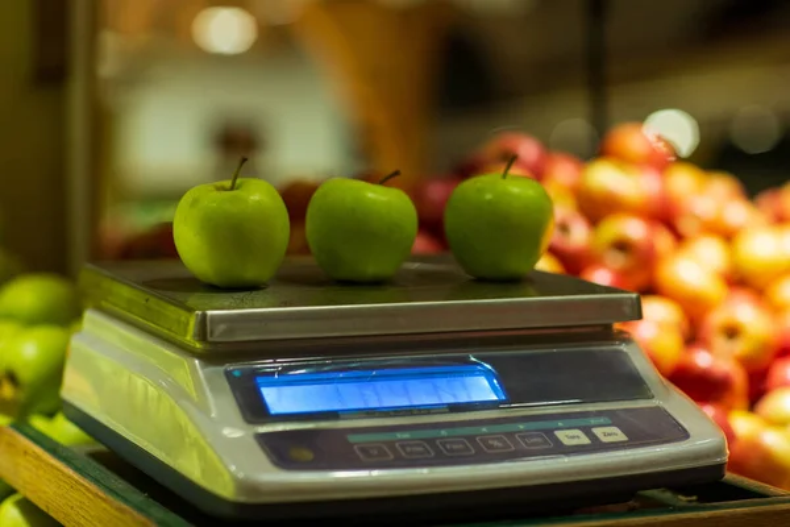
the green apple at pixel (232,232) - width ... 8 centimeters.
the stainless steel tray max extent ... 35 centimeters.
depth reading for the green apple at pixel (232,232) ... 112 centimeters.
